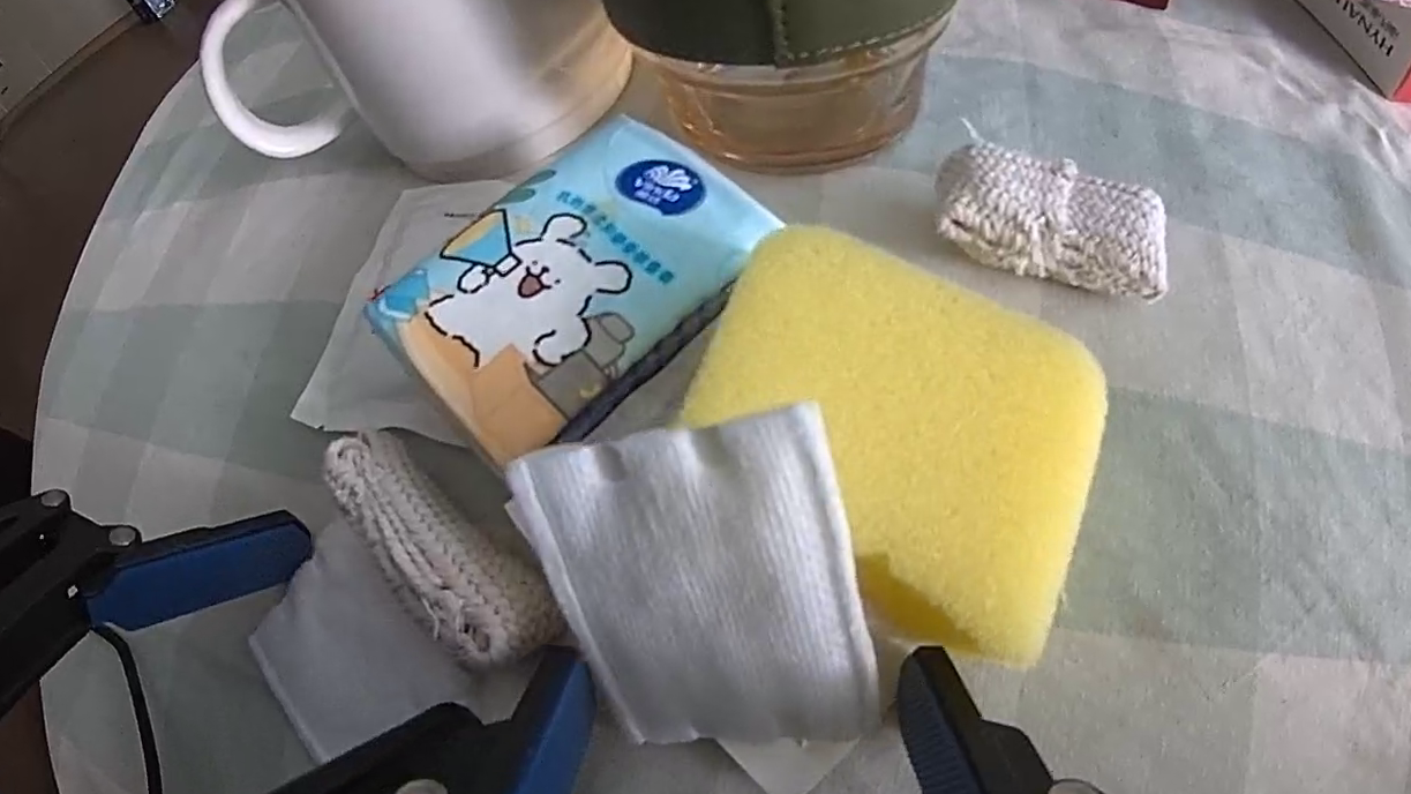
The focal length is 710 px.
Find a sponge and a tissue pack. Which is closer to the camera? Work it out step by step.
Sponge: at (960, 409), depth ≈ 10.4 cm
Tissue pack: at (601, 263), depth ≈ 12.9 cm
Depths: 10.4 < 12.9
Closer to the camera: sponge
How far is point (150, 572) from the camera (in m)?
0.111
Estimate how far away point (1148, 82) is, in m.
0.164
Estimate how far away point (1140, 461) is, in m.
0.131
